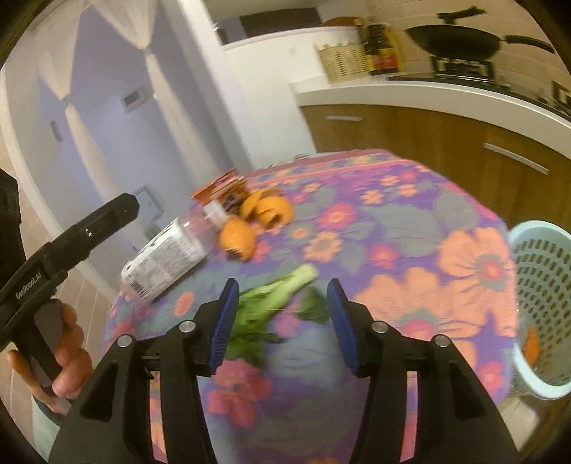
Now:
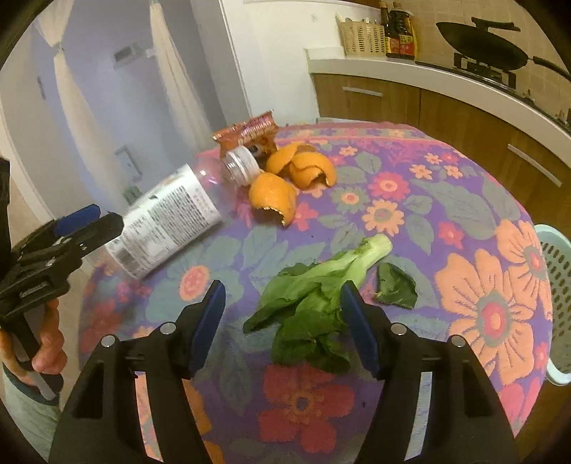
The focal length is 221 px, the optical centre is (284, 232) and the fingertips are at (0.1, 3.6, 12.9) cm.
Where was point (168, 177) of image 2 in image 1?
[163, 229]
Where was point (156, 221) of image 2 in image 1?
[156, 261]
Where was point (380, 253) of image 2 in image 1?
[304, 279]
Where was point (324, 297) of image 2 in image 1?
[248, 311]
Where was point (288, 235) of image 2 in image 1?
[247, 268]
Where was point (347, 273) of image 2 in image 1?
[270, 295]
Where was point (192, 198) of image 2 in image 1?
[179, 244]
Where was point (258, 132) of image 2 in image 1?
[227, 186]
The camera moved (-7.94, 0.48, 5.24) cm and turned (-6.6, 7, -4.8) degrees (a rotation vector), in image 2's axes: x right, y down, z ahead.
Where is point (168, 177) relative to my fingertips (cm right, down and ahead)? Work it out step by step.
Same point in image 1: (163, 229)
Lens distortion: too large to triangulate
Depth by eye: about 18.7 cm
Right of the camera: about -11.3 cm
Down from the camera: about -5.2 cm
Offset = (right, down, depth) - fingertips = (-11.3, -5.2, 18.7) - (0.1, 3.6, 12.9) = (-11.4, -8.8, 5.8) cm
Between the fingers? no
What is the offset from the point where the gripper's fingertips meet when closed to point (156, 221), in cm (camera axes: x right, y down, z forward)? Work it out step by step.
Same point in image 1: (156, 261)
Lens distortion: too large to triangulate
Depth by eye: about 16.7 cm
Right of the camera: about -11.0 cm
Down from the camera: about -1.0 cm
Offset = (right, down, depth) - fingertips = (-11.0, -1.0, 16.7) - (0.1, 3.6, 12.9) = (-11.1, -4.6, 3.8) cm
Between the fingers? no
